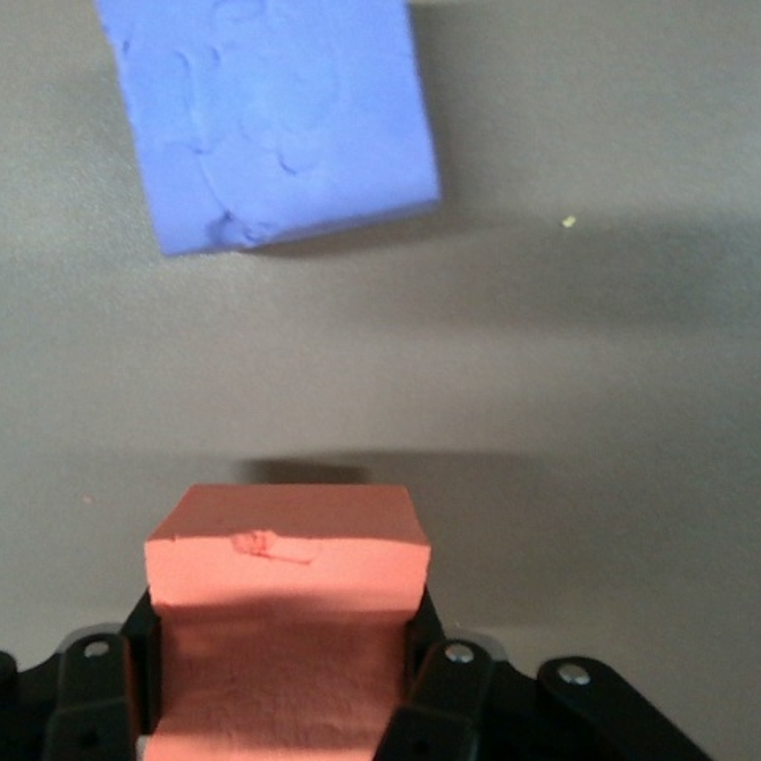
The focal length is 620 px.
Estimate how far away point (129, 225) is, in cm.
19.6
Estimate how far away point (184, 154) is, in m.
0.131
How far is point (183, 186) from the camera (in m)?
0.132
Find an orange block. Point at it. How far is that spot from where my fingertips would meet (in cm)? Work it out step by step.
Where the fingertips would meet: at (291, 619), depth ≈ 16.4 cm
Orange block: at (287, 587), depth ≈ 12.8 cm
Forward = object depth − fingertip depth = 12.8 − 16.4 = -3.6 cm
Right of the fingertips ≈ 0.1 cm
Down from the fingertips ≈ -2.0 cm
Total distance = √(forward² + right² + down²) = √((-3.6)² + 0.1² + (-2.0)²) = 4.1 cm
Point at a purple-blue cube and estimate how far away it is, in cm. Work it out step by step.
Pixel: (278, 114)
Edge pixels: (133, 131), (417, 79)
Span in the image = √((417 − 133)² + (131 − 79)²) = 289 px
Actual span ≈ 6.0 cm
Distance = focal length × actual span / span in the image = 620 × 6.0 / 289 = 12.9 cm
